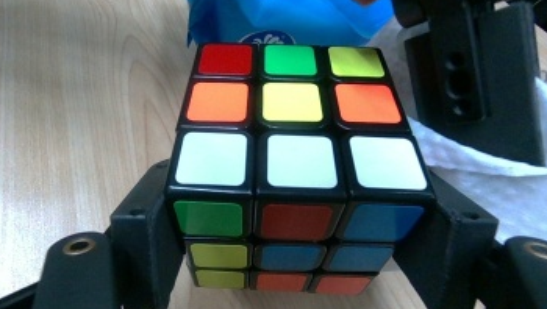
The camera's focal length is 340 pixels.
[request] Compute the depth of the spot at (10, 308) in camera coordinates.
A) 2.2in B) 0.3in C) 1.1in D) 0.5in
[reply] A) 2.2in
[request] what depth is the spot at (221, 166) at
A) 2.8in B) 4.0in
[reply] A) 2.8in
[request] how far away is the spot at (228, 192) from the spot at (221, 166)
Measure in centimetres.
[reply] 0.6cm
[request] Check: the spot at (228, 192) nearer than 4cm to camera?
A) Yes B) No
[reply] B) No
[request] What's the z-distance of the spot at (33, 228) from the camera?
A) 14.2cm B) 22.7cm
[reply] A) 14.2cm
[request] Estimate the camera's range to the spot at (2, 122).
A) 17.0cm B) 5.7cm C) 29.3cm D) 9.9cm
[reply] A) 17.0cm
